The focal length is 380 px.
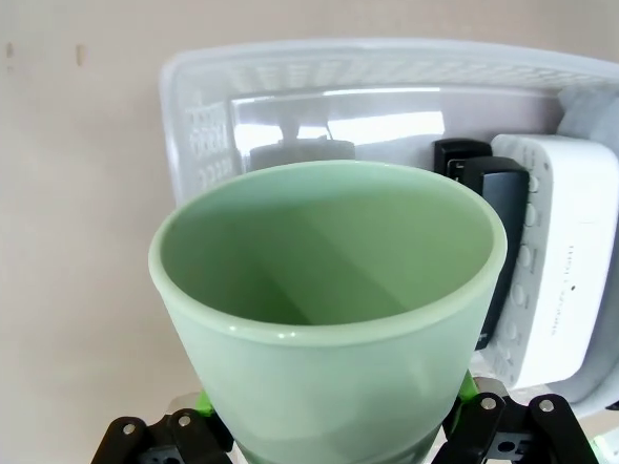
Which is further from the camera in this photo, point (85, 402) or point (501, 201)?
point (85, 402)

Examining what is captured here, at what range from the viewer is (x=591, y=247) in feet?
0.49

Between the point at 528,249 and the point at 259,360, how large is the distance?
5.78 inches

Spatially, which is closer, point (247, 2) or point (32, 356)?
point (247, 2)

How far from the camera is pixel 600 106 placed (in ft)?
0.50

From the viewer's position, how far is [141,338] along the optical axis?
9.11 inches

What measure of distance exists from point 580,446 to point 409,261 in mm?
78

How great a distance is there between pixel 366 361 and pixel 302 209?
0.225 feet

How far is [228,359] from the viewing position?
69 mm

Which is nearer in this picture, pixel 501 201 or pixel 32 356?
pixel 501 201

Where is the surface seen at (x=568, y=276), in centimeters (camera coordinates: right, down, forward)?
(12.4, 2.1, 15.3)

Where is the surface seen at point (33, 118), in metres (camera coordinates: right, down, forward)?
(-0.172, -0.072, 0.185)

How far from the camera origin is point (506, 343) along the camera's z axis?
0.581 ft

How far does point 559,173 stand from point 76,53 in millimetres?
262

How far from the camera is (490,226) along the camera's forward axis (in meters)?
0.08

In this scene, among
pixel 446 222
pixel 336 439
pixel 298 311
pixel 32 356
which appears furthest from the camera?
pixel 32 356

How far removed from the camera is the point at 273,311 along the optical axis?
13.0 cm

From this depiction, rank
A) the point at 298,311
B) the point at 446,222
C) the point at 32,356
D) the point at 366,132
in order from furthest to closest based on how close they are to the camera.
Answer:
the point at 32,356 > the point at 366,132 > the point at 298,311 > the point at 446,222

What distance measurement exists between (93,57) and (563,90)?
277mm

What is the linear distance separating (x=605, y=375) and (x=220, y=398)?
211 mm

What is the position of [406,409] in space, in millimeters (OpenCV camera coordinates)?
(21, 38, 74)

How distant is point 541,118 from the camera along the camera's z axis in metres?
0.20

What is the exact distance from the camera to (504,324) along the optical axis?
0.18 meters
